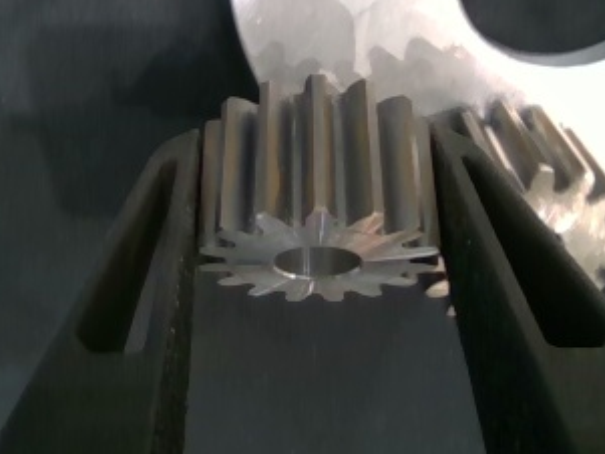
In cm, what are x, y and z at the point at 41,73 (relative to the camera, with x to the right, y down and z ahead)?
(-5.9, -3.5, 14.2)

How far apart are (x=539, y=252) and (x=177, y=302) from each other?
49mm

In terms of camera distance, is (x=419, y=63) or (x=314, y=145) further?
(x=419, y=63)

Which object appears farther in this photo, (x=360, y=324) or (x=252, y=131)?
(x=360, y=324)

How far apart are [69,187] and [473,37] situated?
10.3 centimetres

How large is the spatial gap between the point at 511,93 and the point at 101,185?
0.100 m

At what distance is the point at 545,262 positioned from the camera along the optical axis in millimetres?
91

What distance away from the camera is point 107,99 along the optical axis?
14.7cm

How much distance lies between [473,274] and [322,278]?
31mm

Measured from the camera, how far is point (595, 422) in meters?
0.070

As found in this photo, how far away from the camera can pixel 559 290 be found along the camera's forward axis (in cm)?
8.8

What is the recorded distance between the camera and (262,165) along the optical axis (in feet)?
0.341

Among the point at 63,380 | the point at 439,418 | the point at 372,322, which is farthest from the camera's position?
the point at 439,418

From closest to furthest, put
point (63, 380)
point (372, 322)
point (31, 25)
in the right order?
point (63, 380), point (31, 25), point (372, 322)

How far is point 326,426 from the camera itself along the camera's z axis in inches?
8.91

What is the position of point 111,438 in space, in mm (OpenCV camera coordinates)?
(-20, 22, 67)

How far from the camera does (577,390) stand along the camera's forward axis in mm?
73

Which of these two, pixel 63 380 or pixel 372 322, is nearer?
pixel 63 380

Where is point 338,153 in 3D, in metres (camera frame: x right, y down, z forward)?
(0.006, -0.012, 0.107)

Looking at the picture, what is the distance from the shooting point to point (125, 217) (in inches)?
3.79

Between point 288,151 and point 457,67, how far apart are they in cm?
5.2

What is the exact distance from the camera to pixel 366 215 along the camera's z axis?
0.330 feet

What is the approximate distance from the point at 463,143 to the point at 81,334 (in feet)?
0.228
